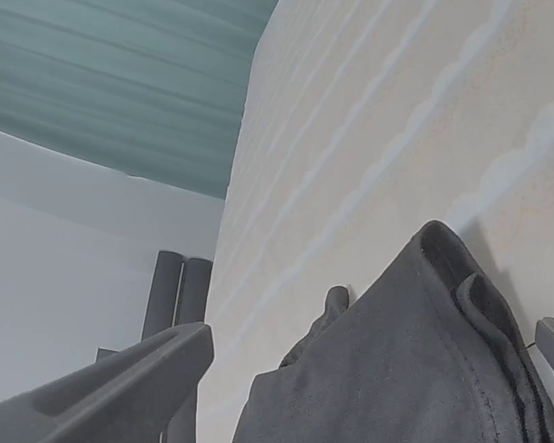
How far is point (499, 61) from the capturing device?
0.137 metres

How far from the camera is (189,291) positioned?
7.231ft

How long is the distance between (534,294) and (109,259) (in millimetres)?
2563

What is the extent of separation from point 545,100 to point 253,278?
391 mm

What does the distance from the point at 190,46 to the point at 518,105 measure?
1.836 meters

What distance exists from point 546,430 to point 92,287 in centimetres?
260.4

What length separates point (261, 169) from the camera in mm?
570

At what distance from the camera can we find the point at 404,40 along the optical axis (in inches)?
9.02

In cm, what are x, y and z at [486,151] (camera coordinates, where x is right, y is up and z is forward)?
(9.4, 3.0, 14.0)

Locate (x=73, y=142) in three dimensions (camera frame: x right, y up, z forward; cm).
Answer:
(-134.0, 45.2, 220.7)

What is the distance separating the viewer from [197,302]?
7.166 ft

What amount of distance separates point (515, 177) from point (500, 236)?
0.082ft

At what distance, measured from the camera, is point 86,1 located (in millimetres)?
1474

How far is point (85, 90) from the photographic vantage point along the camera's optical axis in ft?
6.218

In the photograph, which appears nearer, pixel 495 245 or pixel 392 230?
pixel 495 245

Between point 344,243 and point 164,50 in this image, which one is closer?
point 344,243

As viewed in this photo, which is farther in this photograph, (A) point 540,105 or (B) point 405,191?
(B) point 405,191

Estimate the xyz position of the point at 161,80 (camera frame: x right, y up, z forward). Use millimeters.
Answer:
(-653, 732, 1849)

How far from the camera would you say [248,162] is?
70.7 cm

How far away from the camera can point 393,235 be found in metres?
0.199

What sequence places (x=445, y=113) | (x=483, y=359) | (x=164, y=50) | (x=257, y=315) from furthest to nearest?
(x=164, y=50), (x=257, y=315), (x=445, y=113), (x=483, y=359)

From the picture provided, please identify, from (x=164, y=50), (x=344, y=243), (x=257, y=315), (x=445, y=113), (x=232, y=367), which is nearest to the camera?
(x=445, y=113)

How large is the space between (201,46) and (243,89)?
0.326 m
